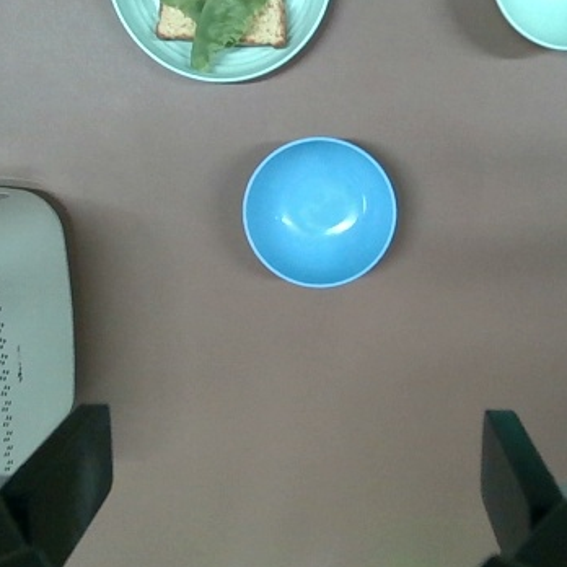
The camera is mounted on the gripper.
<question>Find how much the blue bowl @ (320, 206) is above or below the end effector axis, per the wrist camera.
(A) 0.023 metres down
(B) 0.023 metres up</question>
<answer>(B)</answer>
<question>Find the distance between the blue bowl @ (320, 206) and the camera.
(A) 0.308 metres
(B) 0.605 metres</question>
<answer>(B)</answer>
